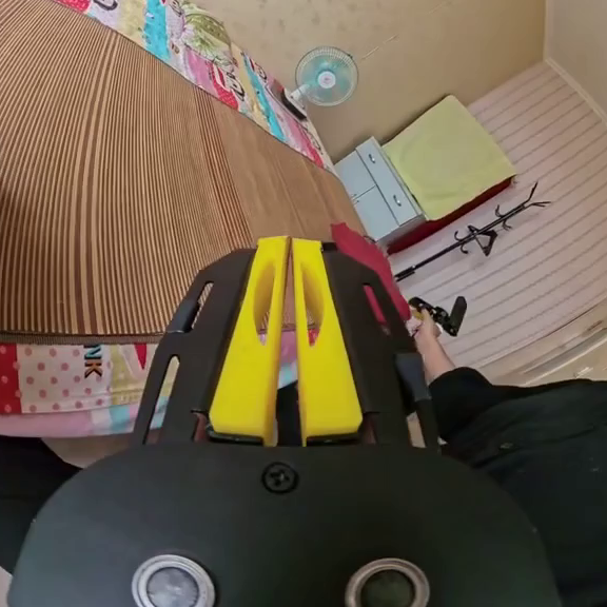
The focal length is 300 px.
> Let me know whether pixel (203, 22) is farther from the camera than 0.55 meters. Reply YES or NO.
YES.
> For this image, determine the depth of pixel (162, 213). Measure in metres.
Depth: 0.635 meters.
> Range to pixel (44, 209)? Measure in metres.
About 0.382 meters.
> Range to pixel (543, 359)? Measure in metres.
2.712 meters, roughly.
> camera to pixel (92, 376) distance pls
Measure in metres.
It's about 0.400 meters away.
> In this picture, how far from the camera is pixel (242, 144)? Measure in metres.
Pixel (242, 144) sits about 1.127 meters away.
